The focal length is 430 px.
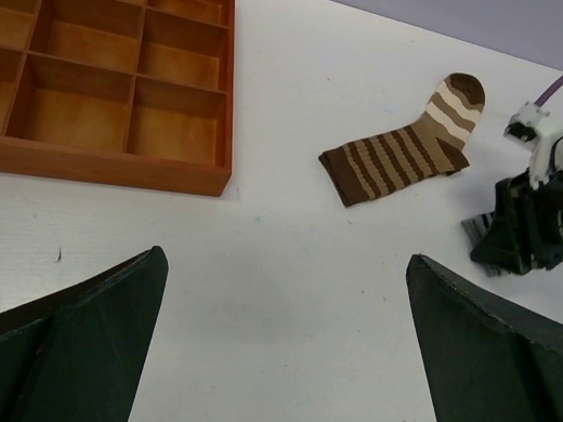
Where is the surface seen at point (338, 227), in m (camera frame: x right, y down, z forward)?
(0.061, 0.018, 0.451)

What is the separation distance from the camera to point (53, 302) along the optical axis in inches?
3.88

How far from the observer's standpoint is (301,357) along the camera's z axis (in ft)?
1.256

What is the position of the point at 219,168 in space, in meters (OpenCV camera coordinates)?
(-0.054, -0.037, 0.375)

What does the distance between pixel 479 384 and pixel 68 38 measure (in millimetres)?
466

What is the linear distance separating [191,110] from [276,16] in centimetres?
20.6

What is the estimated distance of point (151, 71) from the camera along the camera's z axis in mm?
440

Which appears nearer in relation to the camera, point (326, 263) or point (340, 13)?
point (326, 263)

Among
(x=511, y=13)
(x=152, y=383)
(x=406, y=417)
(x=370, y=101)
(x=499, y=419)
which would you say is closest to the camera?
(x=499, y=419)

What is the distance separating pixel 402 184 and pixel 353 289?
149 mm

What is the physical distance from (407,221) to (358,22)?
12.04 inches

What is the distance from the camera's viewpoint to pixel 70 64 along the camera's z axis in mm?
371

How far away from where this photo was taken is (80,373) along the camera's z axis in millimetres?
96

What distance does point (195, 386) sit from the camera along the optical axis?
0.344 m

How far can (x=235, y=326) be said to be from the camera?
37.3 cm

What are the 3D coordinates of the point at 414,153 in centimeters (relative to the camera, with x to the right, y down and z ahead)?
(16.6, -7.3, 52.4)

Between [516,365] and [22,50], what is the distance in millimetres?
417

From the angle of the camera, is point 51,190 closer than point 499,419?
No

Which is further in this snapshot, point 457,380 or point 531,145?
point 531,145

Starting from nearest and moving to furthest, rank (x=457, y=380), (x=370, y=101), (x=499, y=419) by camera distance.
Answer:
1. (x=499, y=419)
2. (x=457, y=380)
3. (x=370, y=101)

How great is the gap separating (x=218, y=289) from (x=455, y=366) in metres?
0.298

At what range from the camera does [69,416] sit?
9.2 centimetres

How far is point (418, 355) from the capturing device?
42.4 centimetres
